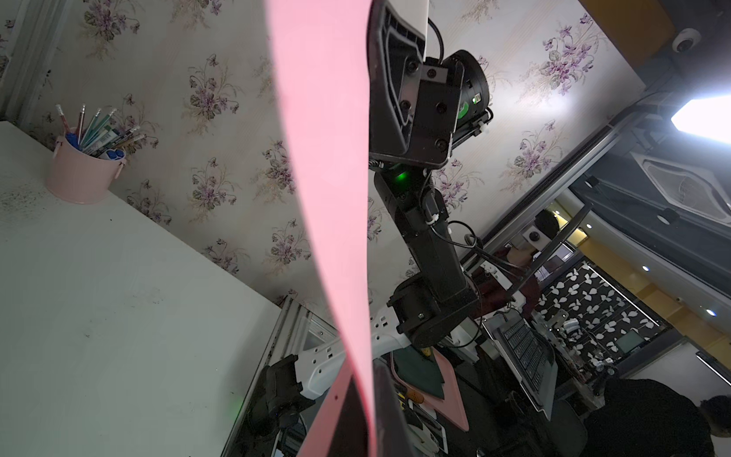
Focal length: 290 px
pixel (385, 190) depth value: 33 cm
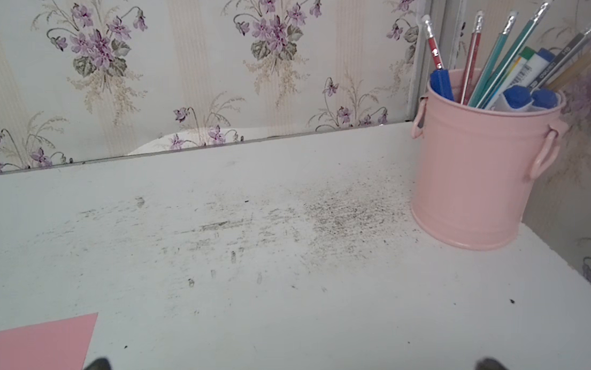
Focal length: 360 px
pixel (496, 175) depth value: 29 cm
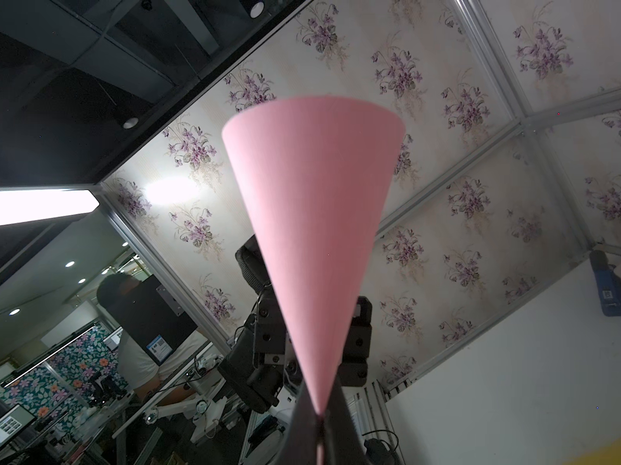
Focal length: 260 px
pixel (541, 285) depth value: 76 cm
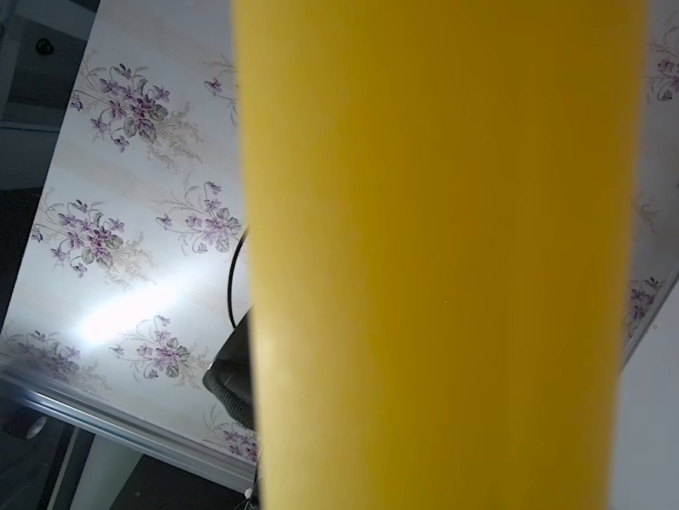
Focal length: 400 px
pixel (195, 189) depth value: 71 cm
